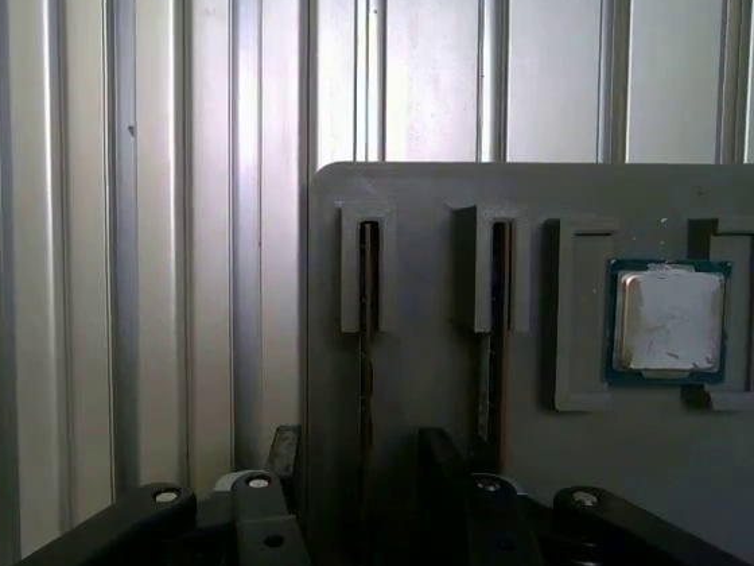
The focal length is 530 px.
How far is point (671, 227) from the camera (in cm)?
16.1
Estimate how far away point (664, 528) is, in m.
0.092
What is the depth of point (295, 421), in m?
0.172
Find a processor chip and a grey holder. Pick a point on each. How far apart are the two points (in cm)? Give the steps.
Processor chip: at (667, 318), depth ≈ 15.3 cm
Grey holder: at (430, 192), depth ≈ 16.0 cm
Difference in the image plane ≈ 7.8 cm
Depth difference = 16.0 - 15.3 = 0.7 cm
Straight-line distance = sqrt(difference in the image plane^2 + depth difference^2) = sqrt(7.8^2 + 0.7^2) = 7.8 cm
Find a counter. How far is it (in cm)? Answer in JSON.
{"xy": [53, 220], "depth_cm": 16.9}
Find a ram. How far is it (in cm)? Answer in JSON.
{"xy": [366, 280], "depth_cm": 14.3}
